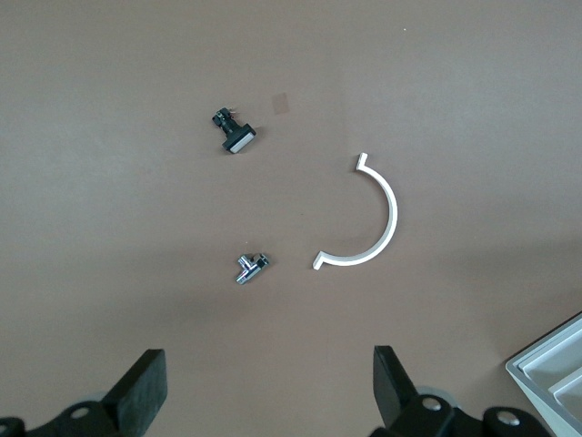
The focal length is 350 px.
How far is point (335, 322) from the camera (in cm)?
58.8
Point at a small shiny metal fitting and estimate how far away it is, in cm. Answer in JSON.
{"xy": [249, 268], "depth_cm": 56.5}
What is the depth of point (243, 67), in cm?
53.7
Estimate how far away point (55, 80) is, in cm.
54.7
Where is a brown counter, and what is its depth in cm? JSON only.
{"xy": [109, 73], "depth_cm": 54.3}
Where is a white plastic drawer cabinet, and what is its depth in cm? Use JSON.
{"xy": [550, 373], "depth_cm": 56.0}
